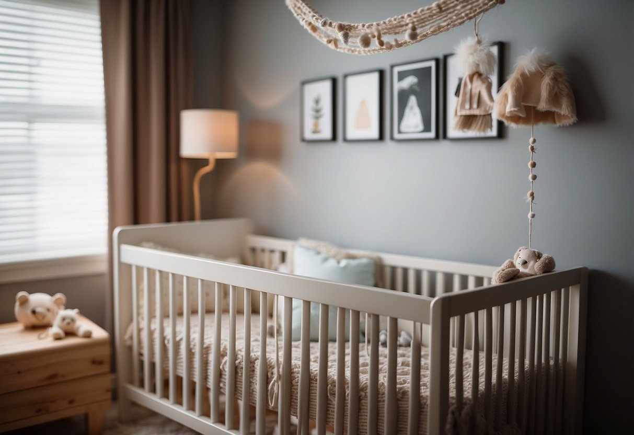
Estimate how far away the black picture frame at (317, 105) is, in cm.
284.8
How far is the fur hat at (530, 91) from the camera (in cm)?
191.3
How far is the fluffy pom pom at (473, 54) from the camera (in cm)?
204.7
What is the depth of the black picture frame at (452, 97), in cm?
230.5
